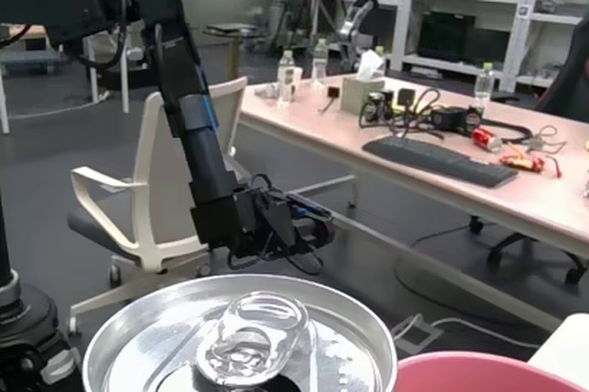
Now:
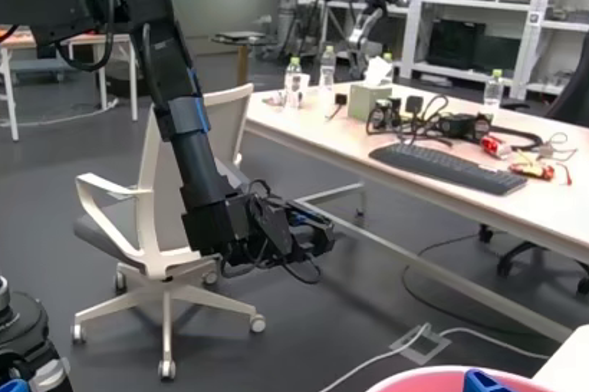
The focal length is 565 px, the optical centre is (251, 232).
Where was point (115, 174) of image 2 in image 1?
[109, 167]
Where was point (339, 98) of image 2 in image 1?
[332, 91]
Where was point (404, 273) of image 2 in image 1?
[396, 264]
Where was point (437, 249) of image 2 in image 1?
[428, 240]
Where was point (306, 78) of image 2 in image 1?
[299, 71]
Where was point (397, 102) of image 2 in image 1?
[389, 95]
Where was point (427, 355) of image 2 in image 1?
[419, 345]
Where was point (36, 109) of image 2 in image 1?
[27, 101]
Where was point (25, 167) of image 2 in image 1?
[16, 160]
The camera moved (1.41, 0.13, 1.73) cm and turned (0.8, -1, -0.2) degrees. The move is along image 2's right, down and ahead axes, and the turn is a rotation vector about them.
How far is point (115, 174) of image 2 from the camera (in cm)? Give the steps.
Match in image 1: (109, 167)
Lens distortion: small
With the camera's turn undone = (109, 167) rotated by (-0.8, 1, 0.2) degrees = (120, 175)
Shift in x = 120 - 115 = 5 px, too small to triangulate
Depth by eye ≈ 370.1 cm
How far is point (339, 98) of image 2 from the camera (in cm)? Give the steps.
Match in image 1: (332, 91)
Lens distortion: small
With the camera's turn undone = (332, 91) rotated by (-0.8, 1, 0.2) degrees = (342, 99)
Shift in x = 342 - 339 = 3 px, too small to triangulate
Depth by eye ≈ 245.8 cm
